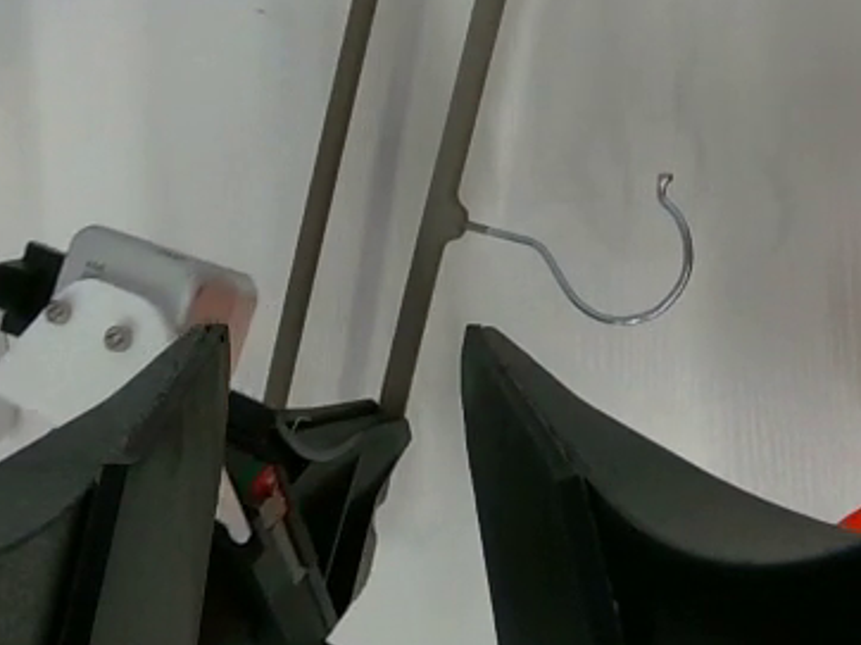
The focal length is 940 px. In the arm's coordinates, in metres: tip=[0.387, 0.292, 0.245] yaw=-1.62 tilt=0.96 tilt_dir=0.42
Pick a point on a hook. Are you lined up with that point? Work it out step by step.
Hook: pixel (662, 189)
Where the gripper would land if it went straight down: (689, 253)
Error right in the image ~ -0.010 m
Error up in the image ~ 0.025 m
Image right, in the arm's axes = (cos(yaw), sin(yaw)) = (cos(-1.62), sin(-1.62)) = (-0.049, -0.999)
Image up, in the arm's axes = (-sin(yaw), cos(yaw)) = (0.999, -0.049)
Move = error right * image right + error up * image up = -0.010 * (-0.049, -0.999) + 0.025 * (0.999, -0.049) = (0.025, 0.009) m
Target = tip + move = (0.387, 0.292) + (0.025, 0.009) = (0.412, 0.301) m
Distance to move = sqrt(0.025**2 + 0.009**2) = 0.027 m
Lined up (within 0.02 m)? 0.027 >= 0.02, so no
